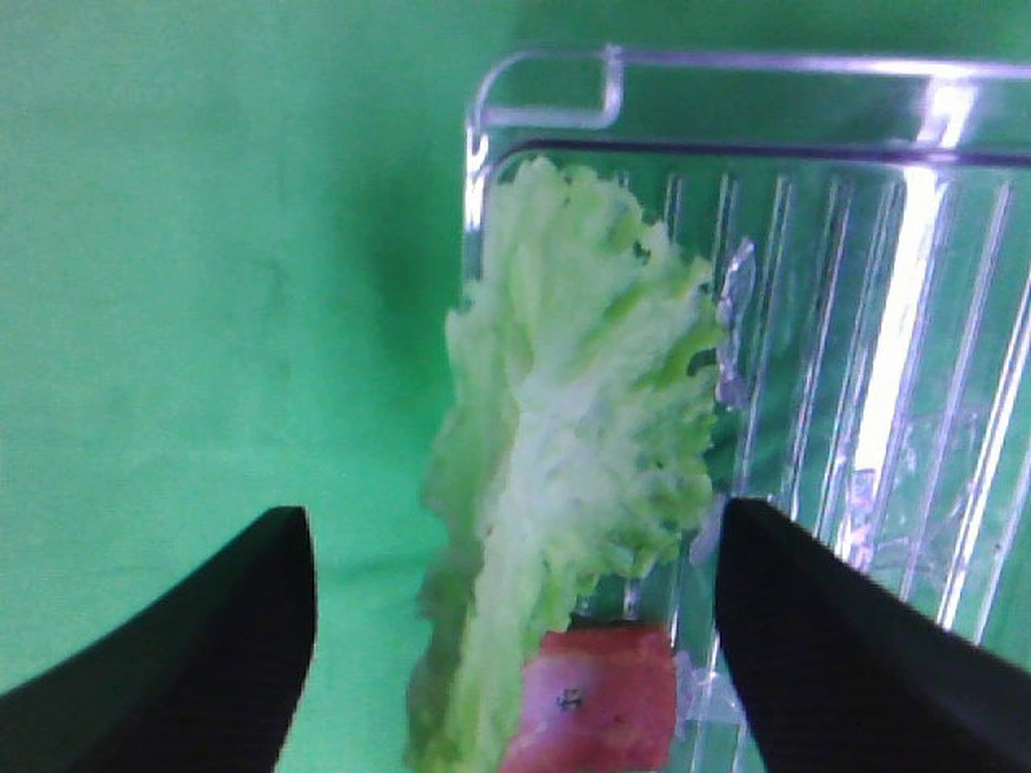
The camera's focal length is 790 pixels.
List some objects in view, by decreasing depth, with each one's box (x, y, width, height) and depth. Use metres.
- red food piece: [501, 626, 176, 147]; 0.200 m
- clear plastic container: [466, 47, 565, 726]; 0.164 m

